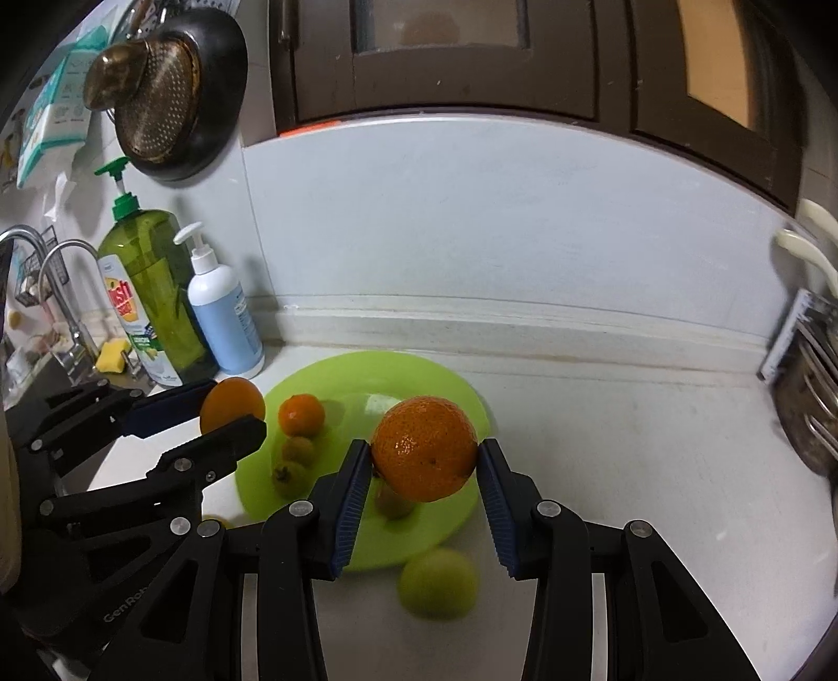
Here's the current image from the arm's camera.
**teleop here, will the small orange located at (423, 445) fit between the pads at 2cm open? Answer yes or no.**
no

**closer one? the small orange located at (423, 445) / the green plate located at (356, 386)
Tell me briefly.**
Should be the small orange.

